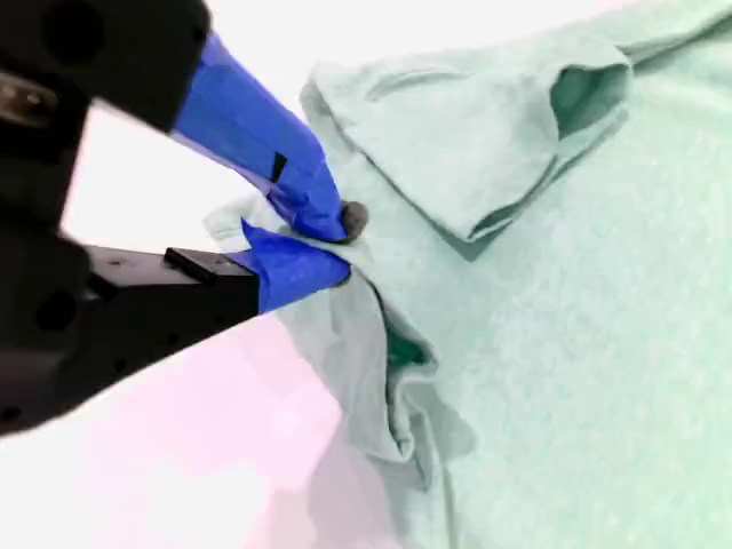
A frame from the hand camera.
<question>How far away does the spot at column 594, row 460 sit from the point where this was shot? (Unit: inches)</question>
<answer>4.6</answer>
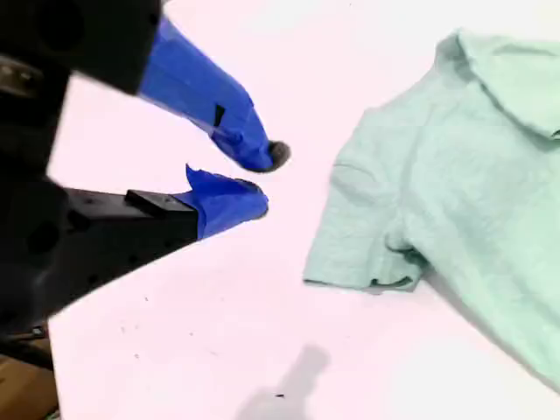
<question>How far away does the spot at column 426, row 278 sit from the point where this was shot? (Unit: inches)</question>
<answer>5.8</answer>
